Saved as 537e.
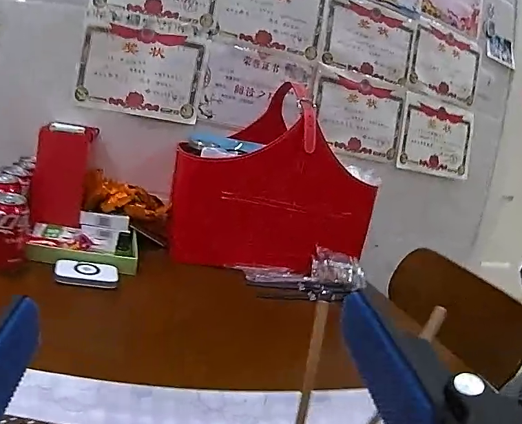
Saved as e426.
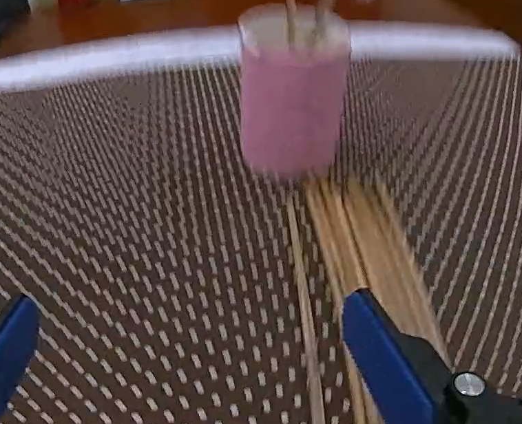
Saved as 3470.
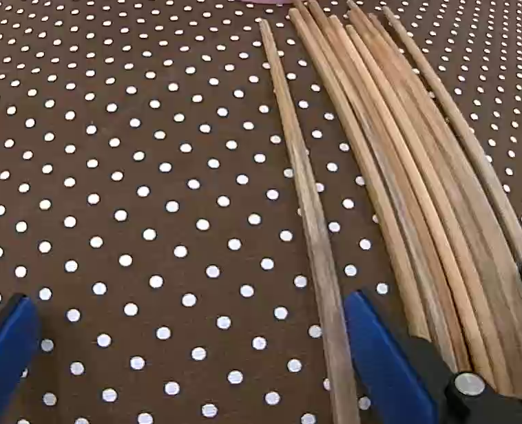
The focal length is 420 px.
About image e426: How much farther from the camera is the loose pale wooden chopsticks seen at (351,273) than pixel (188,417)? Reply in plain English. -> The loose pale wooden chopsticks seen at (351,273) is 6.8 cm farther back.
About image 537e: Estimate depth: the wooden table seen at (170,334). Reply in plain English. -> Approximately 53.7 cm.
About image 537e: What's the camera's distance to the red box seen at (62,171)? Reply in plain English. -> The depth is 72.4 cm.
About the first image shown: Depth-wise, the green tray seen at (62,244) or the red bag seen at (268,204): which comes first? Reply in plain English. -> The green tray is closest.
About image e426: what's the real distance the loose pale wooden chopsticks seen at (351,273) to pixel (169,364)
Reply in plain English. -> Just about 12.7 cm.
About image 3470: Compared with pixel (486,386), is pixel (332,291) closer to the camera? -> No.
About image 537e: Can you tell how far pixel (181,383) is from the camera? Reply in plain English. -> That's 44.2 cm.
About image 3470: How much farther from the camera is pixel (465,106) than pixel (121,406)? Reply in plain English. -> Close to 8.5 cm.
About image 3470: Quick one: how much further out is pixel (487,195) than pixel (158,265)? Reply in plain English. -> Estimated 3.4 cm.
